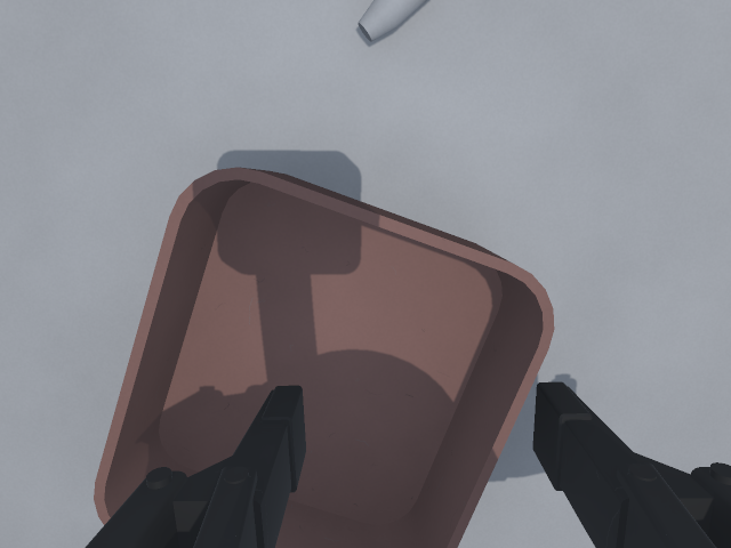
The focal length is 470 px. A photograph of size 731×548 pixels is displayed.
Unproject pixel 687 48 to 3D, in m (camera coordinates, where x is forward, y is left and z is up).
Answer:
(0.127, -0.088, 0.061)

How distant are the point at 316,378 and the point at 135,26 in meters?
0.110

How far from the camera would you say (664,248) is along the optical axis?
0.452 ft

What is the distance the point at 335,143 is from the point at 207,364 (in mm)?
76

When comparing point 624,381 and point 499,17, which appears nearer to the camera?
point 499,17

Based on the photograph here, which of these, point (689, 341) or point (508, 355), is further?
point (689, 341)

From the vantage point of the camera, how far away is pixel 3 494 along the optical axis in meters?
0.151

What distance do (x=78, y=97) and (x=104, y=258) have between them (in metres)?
0.045

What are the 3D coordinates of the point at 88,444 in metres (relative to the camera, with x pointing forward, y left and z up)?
(0.148, 0.088, -0.054)

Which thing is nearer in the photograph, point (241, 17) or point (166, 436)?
point (241, 17)

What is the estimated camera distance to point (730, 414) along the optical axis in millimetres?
148

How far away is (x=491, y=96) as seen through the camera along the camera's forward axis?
0.129m

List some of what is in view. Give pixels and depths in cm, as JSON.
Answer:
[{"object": "tray", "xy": [338, 328], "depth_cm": 13.8}]

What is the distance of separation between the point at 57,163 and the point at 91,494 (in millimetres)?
105

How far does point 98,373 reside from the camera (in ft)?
0.471

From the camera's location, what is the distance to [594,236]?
137 mm

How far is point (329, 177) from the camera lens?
133 mm

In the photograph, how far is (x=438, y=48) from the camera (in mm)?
126
